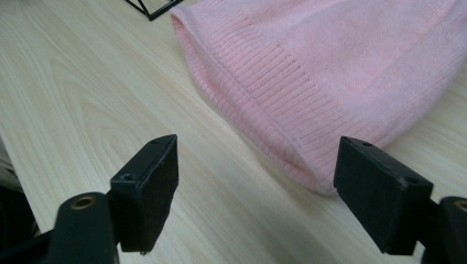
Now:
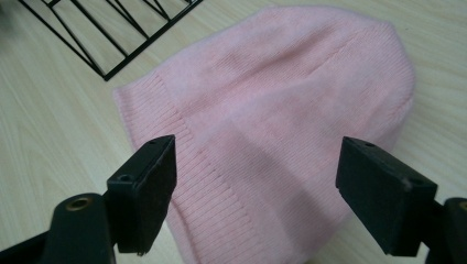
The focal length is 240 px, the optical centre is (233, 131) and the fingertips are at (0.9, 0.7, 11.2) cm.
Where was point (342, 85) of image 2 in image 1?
out of view
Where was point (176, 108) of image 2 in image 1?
[246, 14]
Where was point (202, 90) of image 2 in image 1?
[270, 1]
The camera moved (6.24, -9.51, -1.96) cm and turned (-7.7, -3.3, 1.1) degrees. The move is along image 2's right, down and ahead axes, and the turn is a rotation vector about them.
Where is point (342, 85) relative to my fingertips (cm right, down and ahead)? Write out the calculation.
Same point in image 1: out of view, so can't triangulate
Depth ≈ 16.4 cm
Right of the camera = (x − centre x) × depth / focal length = (342 − 233) × 16.4 / 240 = 7.4 cm
Down from the camera = (y − centre y) × depth / focal length = (85 − 131) × 16.4 / 240 = -3.1 cm
From the fingertips = (right, down, depth) − fingertips = (7.4, -3.1, 16.4) − (0.9, 0.7, 11.2) = (6.5, -3.8, 5.2) cm
Would the fingertips close on that exact spot? no
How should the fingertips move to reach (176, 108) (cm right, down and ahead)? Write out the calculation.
Same point in image 1: (246, 14)
Lens distortion: small
With the camera's turn undone = (246, 14) rotated by (7.7, 3.3, -1.1) degrees = (259, -30)
Shift in y = -30 − 108 = -138 px
Pixels from centre = -30 − 131 = -161 px
Depth = (focal length × move down − pixels from centre × move ahead) / shift = (240 × (-9.51) − (-161) × (-1.96)) / (-138) = (-2282.4 − 315.56) / (-138) = -2597.96 / (-138) = 18.8 cm
Right of the camera = (x − centre x) × depth / focal length = (176 − 233) × 18.8 / 240 = -4.5 cm
Down from the camera = (y − centre y) × depth / focal length = (108 − 131) × 18.8 / 240 = -1.8 cm
From the fingertips = (right, down, depth) − fingertips = (-4.5, -1.8, 18.8) − (0.9, 0.7, 11.2) = (-5.4, -2.5, 7.6) cm
Would the fingertips close on that exact spot? no
